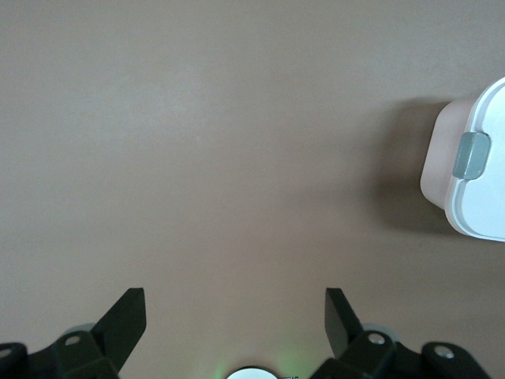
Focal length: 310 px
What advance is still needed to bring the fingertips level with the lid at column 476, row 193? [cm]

28 centimeters

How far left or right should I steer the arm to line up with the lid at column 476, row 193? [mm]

328 millimeters right

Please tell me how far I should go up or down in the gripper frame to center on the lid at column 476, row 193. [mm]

37 millimeters up

